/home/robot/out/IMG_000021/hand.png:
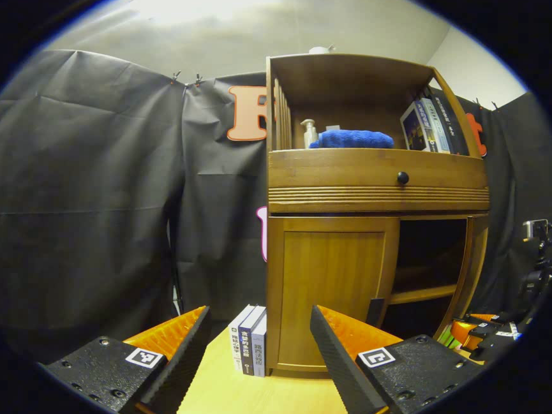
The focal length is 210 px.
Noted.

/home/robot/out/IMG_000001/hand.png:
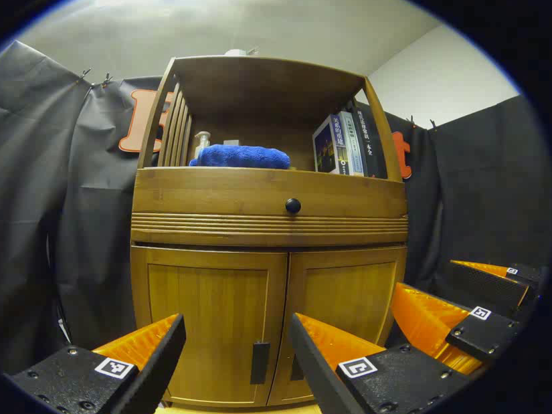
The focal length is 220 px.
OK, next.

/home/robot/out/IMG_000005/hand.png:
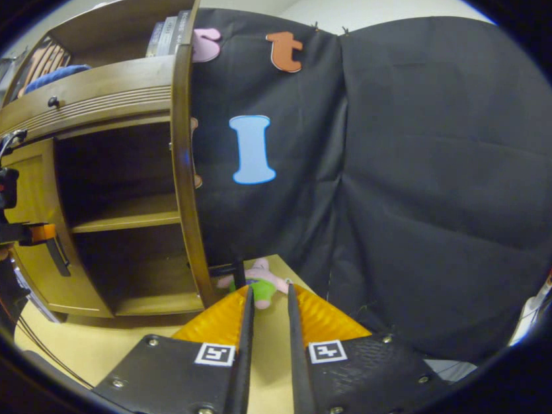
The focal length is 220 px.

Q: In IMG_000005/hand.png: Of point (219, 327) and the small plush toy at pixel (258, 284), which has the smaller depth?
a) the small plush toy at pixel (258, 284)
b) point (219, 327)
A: b)
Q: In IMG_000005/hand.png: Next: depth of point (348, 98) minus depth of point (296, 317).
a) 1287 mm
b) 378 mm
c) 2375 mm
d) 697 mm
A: d)
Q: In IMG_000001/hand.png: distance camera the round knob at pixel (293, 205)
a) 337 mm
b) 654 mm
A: a)
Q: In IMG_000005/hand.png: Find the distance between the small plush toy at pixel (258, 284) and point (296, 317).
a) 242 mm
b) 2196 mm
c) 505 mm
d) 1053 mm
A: c)
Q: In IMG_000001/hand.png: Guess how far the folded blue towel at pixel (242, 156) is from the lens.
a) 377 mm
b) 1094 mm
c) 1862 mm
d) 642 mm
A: a)
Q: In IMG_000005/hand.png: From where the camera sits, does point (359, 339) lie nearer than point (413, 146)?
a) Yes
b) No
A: a)
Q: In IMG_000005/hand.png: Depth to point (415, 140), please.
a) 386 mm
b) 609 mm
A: b)
